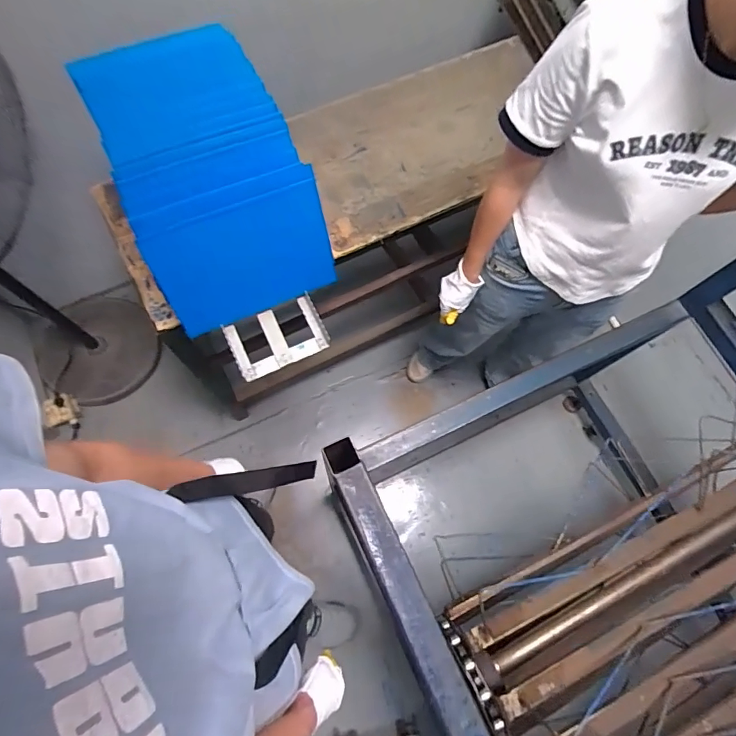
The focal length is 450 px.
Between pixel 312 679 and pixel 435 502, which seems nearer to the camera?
pixel 312 679

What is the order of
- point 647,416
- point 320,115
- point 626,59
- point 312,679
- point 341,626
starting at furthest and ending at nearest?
1. point 647,416
2. point 341,626
3. point 320,115
4. point 312,679
5. point 626,59

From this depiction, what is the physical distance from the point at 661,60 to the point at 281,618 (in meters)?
0.842

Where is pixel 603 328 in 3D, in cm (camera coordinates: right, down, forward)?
(58.4, -9.9, 111.4)

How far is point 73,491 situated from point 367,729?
1.405 metres

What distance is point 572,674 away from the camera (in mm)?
609

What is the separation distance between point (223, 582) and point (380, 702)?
118.9 cm

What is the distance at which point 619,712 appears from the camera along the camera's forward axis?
24.09 inches

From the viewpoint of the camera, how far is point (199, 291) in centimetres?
81.1

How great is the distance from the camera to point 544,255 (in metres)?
0.820

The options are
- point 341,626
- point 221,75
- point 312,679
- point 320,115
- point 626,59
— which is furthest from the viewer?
point 341,626

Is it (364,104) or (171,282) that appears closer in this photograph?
(171,282)

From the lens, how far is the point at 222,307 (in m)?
0.835

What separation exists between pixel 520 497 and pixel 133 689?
1411 millimetres

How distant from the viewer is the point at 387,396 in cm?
164.8

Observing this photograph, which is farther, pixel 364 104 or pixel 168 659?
pixel 364 104

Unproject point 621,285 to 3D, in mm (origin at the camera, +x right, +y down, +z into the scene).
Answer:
(479, -157, 849)

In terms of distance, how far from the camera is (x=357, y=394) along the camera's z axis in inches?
64.81

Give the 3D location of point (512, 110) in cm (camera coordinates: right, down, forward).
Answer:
(22.0, -39.3, 68.6)

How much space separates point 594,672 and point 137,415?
1.448 meters

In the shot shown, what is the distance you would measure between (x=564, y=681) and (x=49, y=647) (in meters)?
0.626

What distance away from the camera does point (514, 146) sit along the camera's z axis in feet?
2.385

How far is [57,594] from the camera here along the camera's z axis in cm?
27.2
